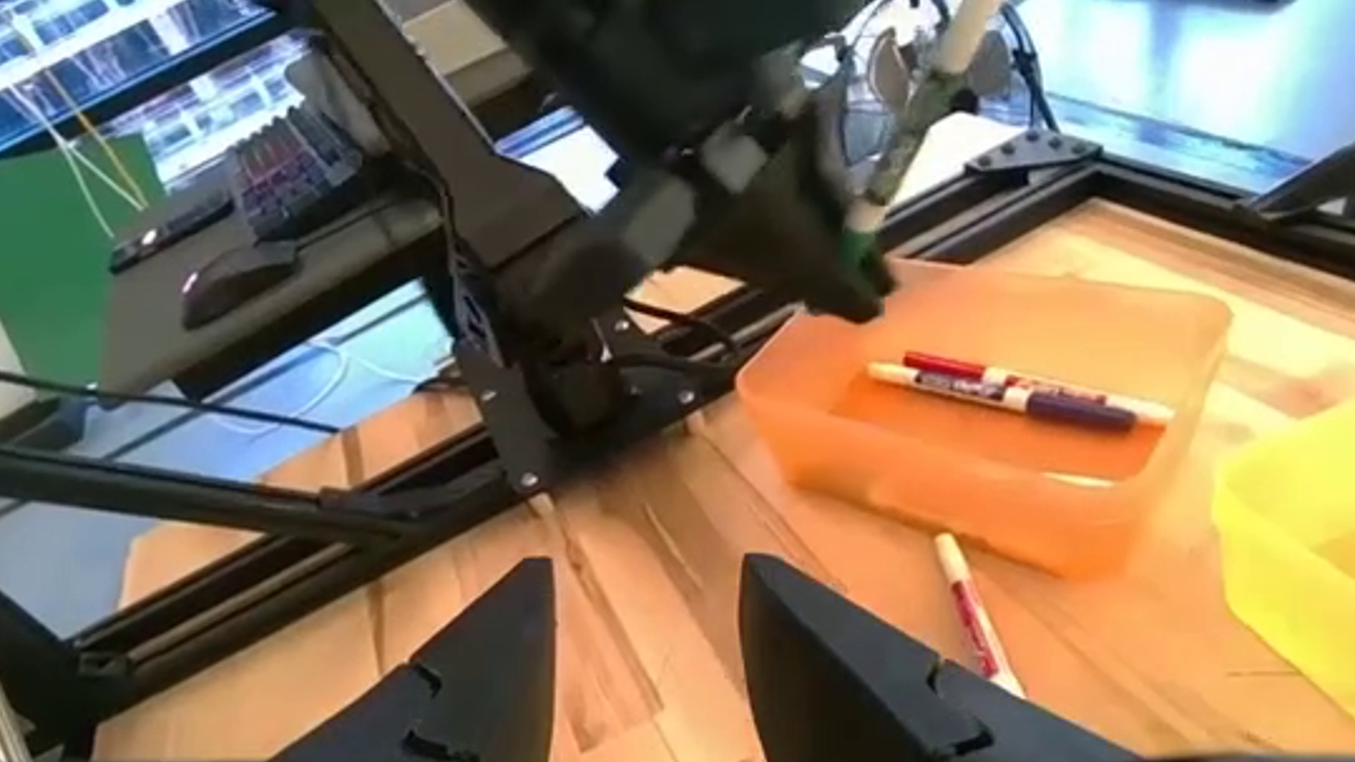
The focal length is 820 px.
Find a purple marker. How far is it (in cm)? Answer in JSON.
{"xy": [1074, 411], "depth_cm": 39.8}
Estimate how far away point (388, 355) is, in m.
2.257
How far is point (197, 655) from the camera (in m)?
0.492
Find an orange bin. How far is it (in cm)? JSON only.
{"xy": [1042, 486], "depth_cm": 31.2}
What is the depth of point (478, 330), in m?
0.463
